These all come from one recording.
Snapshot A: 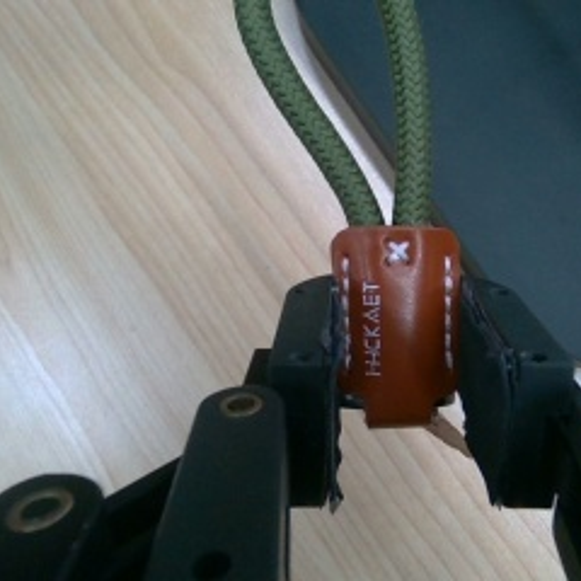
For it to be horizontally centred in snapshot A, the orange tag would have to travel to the left.
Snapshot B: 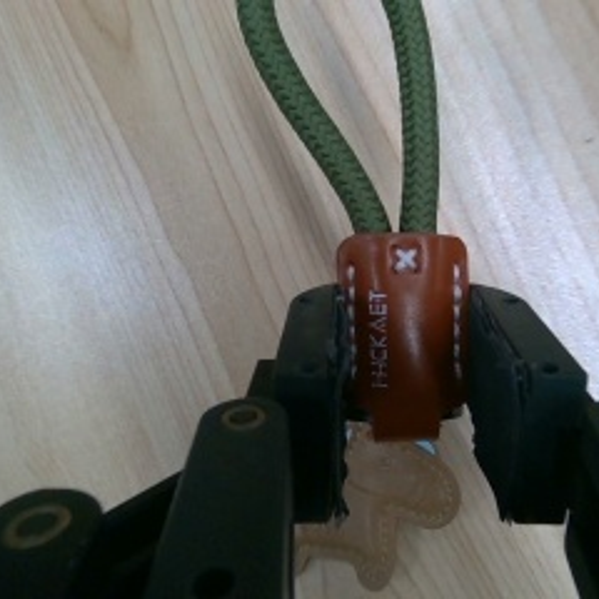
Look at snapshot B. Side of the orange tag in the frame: right.
